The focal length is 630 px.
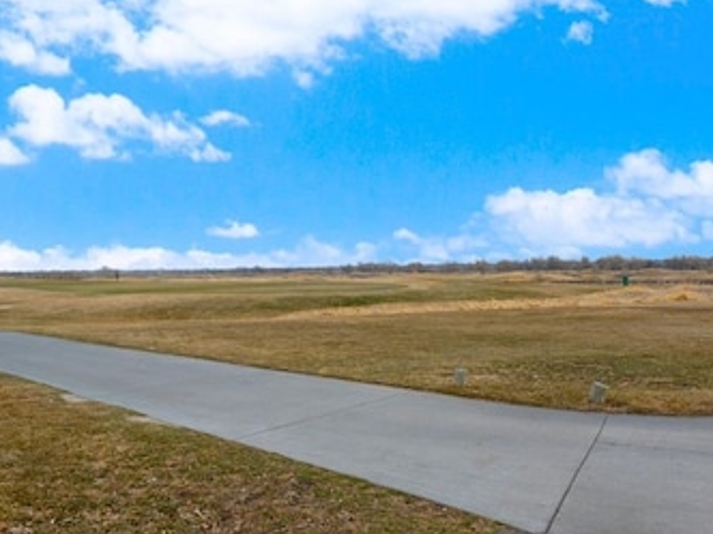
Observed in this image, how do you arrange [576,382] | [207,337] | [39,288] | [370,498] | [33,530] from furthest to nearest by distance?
[39,288] → [207,337] → [576,382] → [370,498] → [33,530]

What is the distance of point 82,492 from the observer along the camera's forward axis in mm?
5450

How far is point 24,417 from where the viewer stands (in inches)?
331

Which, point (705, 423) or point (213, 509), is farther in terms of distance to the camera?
point (705, 423)

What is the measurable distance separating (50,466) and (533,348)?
470 inches

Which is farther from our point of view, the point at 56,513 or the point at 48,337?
the point at 48,337

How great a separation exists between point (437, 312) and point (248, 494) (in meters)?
27.0

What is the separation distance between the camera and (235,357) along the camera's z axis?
1473 cm

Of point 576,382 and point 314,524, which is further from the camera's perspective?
point 576,382

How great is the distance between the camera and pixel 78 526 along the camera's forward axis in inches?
185

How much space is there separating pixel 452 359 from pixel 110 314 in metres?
23.4

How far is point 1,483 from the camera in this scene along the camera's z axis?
5614 millimetres

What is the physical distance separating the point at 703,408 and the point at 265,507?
694cm

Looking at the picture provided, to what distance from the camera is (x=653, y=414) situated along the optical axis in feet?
29.9

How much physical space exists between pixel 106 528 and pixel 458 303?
34.8 m

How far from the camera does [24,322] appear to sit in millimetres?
27532

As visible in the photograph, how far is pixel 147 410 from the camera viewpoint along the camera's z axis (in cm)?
912

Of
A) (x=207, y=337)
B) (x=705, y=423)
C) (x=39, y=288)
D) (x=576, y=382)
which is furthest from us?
(x=39, y=288)

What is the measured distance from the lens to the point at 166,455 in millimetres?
6621

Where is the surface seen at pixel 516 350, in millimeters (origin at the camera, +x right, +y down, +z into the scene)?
(3719, 2020, 15245)

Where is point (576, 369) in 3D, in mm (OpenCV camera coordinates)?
(4161, 2007, 12437)

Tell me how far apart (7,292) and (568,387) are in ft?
159

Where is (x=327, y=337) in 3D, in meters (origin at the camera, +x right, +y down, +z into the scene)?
(-0.94, 2.16, 18.78)
